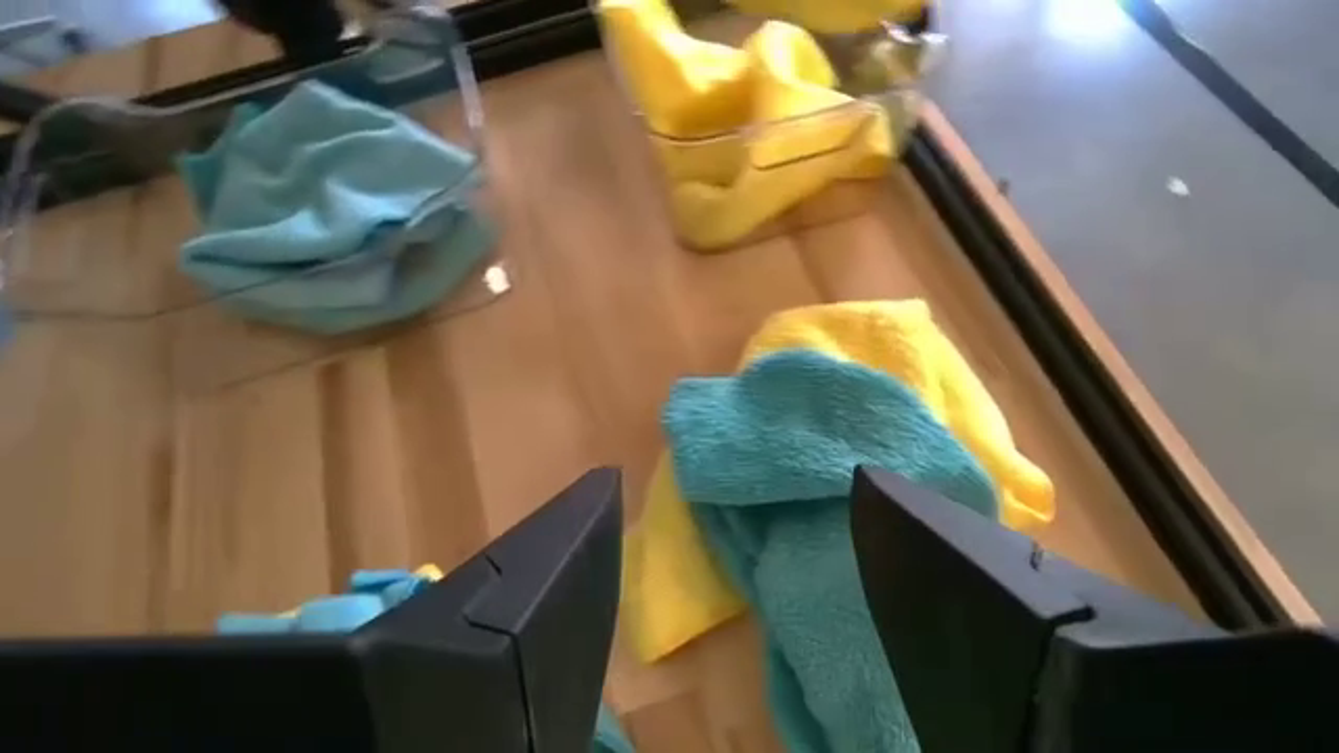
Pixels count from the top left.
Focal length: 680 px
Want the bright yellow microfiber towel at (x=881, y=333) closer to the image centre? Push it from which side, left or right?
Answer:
right
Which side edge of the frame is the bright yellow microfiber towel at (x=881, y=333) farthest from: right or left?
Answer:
left
